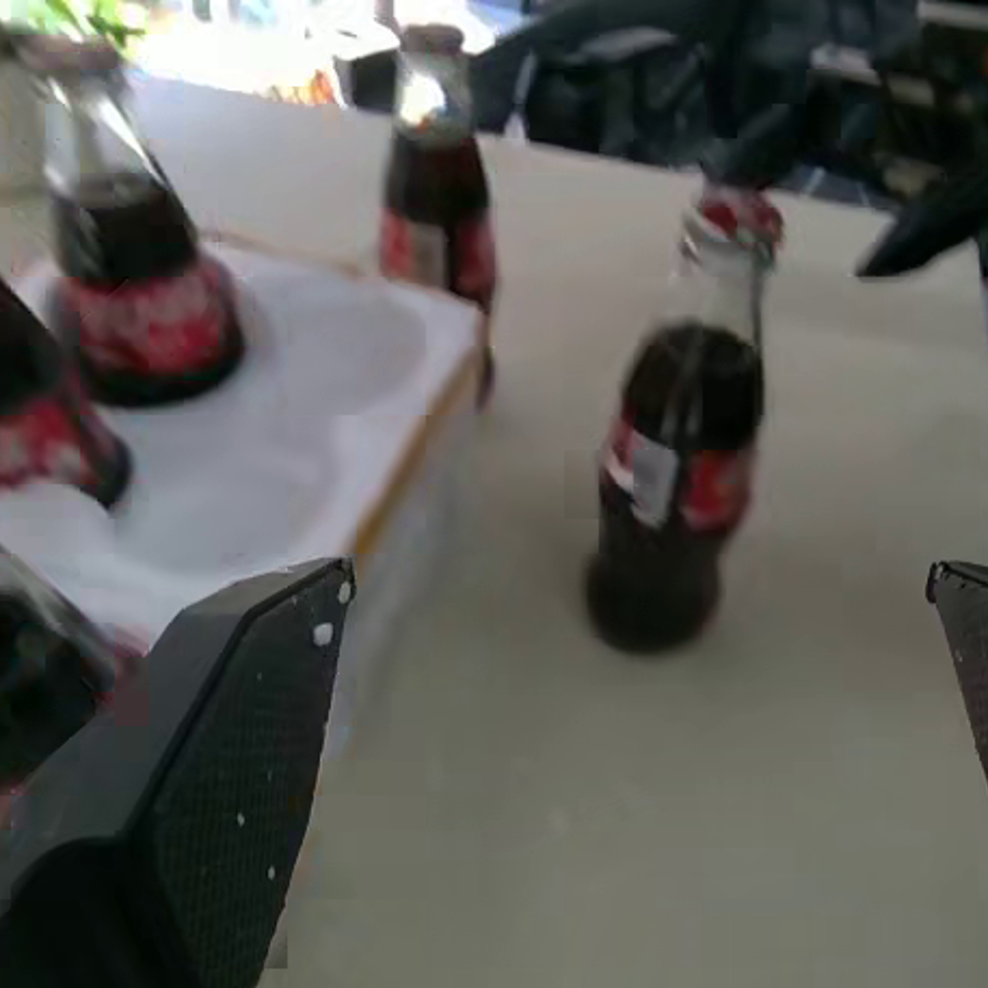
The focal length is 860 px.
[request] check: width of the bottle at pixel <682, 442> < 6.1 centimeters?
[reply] yes
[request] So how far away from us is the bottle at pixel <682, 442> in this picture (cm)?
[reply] 27.5
